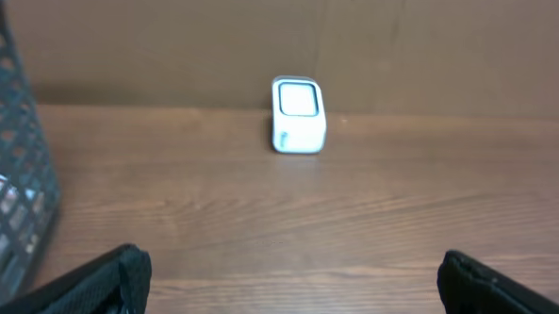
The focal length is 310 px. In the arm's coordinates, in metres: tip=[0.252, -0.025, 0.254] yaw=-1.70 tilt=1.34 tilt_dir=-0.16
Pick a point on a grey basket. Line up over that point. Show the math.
Grey basket: at (23, 185)
Spot straight below the gripper: below the image
Error right in the image: about -0.240 m
Error up in the image: about 0.154 m
Image right, in the arm's axes = (cos(yaw), sin(yaw)) = (cos(-1.70), sin(-1.70)) = (-0.129, -0.992)
Image up, in the arm's axes = (-sin(yaw), cos(yaw)) = (0.992, -0.129)
Move = error right * image right + error up * image up = -0.240 * (-0.129, -0.992) + 0.154 * (0.992, -0.129) = (0.184, 0.218) m
Target = tip + move = (0.252, -0.025) + (0.184, 0.218) = (0.436, 0.193) m
Distance to move = sqrt(0.184^2 + 0.218^2) = 0.285 m
Already lined up (within 0.02 m)? 0.285 >= 0.02, so no
